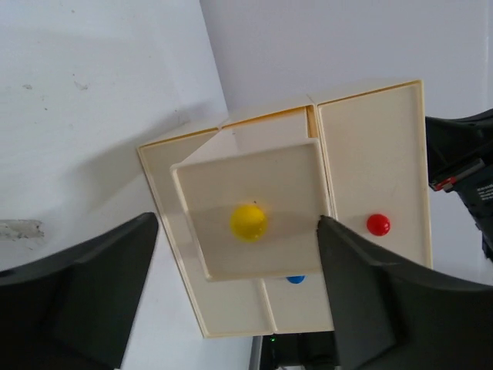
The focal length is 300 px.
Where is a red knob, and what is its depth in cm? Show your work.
Position in the image: (377, 223)
Opposite edges: (367, 225), (390, 225)
Span in pixels = 390 - 367 = 23 px
Physical span ~ 1.9 cm
Distance from the camera = focal length * physical span / span in pixels = 300 * 1.9 / 23 = 24.8 cm
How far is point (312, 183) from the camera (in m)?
0.14
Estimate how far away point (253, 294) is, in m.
0.31
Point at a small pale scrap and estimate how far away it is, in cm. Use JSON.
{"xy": [12, 229], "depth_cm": 14.8}
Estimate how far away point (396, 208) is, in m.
0.26
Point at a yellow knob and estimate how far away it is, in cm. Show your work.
Position in the image: (249, 220)
Opposite edges: (230, 223), (266, 223)
Span in pixels = 266 - 230 = 36 px
Physical span ~ 1.8 cm
Distance from the camera = focal length * physical span / span in pixels = 300 * 1.8 / 36 = 15.0 cm
